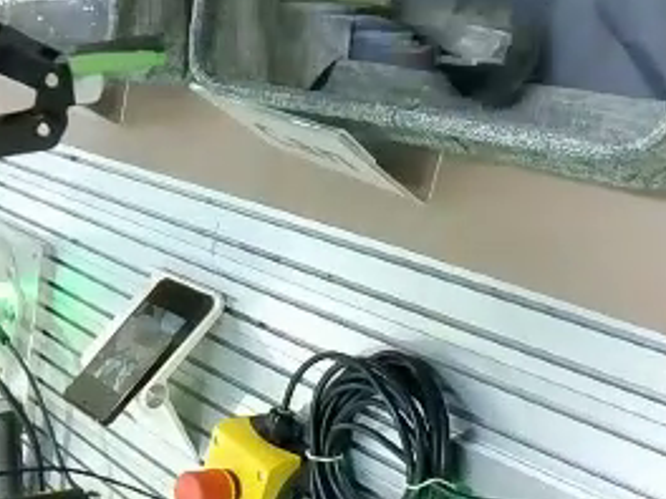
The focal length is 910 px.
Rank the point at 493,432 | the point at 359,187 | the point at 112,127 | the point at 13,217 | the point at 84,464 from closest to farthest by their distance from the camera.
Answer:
the point at 359,187 → the point at 493,432 → the point at 112,127 → the point at 84,464 → the point at 13,217

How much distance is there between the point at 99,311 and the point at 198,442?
0.680ft

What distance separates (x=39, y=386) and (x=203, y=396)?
0.31 metres

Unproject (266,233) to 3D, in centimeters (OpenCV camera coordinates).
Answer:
(-5.7, -1.4, 78.0)

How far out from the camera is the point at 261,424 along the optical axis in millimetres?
743

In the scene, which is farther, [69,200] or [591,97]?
[69,200]

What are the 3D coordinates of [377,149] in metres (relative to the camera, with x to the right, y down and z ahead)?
(0.024, -0.054, 0.491)

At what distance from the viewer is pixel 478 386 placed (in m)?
0.63

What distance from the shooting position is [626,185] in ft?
1.26

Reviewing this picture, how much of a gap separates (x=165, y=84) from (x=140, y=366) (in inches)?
10.45

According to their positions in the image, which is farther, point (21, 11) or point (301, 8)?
point (21, 11)

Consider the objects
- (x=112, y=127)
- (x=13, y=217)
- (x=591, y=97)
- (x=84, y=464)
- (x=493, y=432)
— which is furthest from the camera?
(x=13, y=217)

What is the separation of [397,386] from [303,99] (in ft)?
0.92

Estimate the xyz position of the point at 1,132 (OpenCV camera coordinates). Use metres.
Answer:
(-0.126, -0.045, 0.329)

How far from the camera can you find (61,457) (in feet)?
3.29

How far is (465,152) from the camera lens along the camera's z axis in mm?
435

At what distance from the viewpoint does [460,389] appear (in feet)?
2.09

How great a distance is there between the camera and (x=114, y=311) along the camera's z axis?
93.8 centimetres

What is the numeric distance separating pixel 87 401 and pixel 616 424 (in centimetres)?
45.5

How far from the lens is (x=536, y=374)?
59.6 centimetres

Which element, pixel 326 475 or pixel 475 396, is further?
pixel 326 475

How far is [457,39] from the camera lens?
417 millimetres

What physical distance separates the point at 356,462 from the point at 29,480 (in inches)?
21.09
